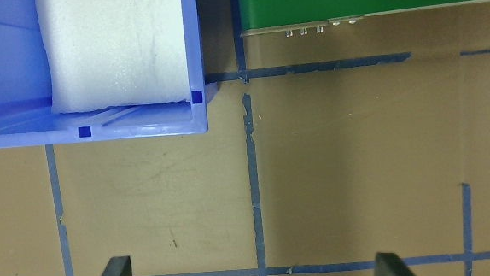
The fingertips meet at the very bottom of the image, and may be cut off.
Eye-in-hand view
Along its own axes, the gripper should go toward the blue bin near x=1, y=54 by 21 cm left and 10 cm up.
In camera coordinates, the blue bin near x=1, y=54 has a depth of 36 cm.
